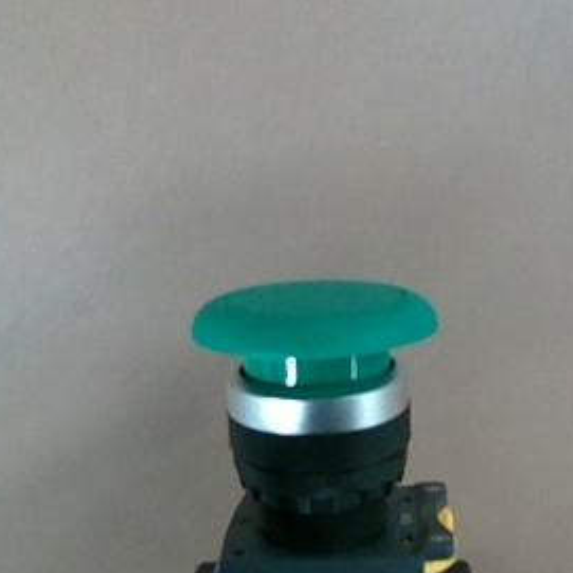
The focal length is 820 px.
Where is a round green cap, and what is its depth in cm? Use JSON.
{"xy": [311, 335], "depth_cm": 12.6}
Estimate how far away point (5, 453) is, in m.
0.352
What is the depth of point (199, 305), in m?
0.331
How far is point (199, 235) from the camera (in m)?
0.323
